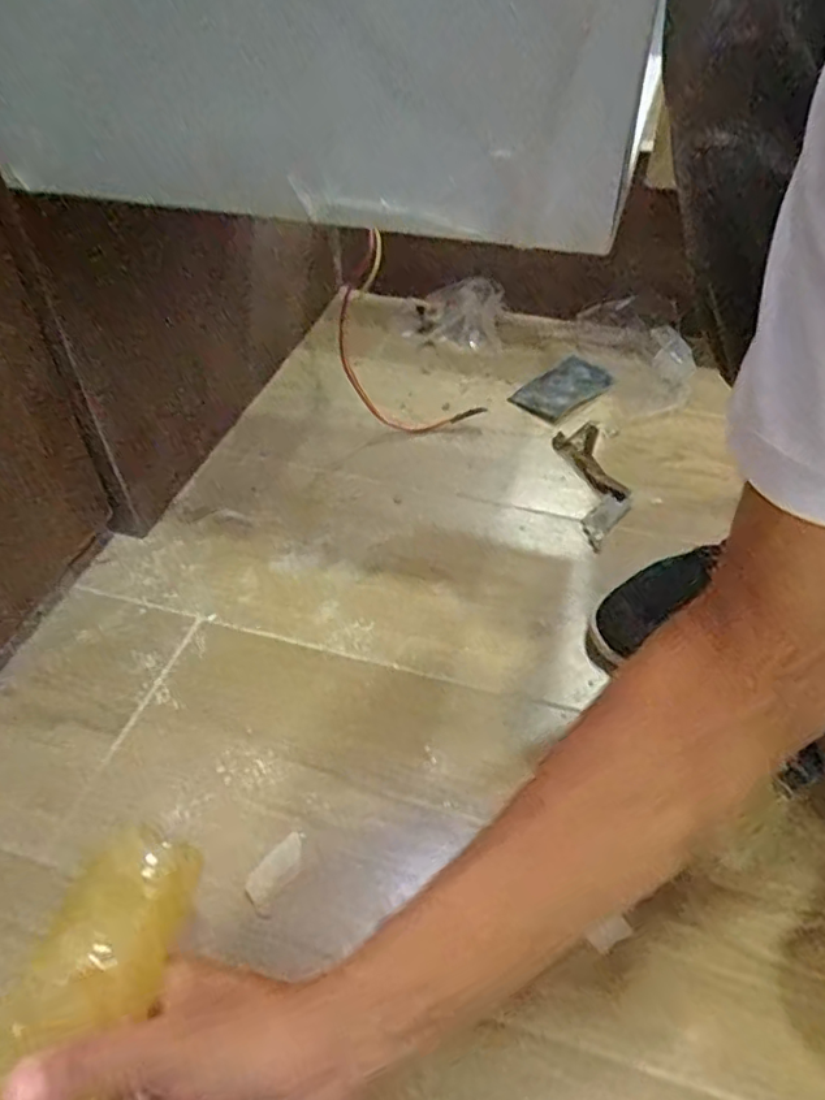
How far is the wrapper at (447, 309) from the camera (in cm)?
89.7
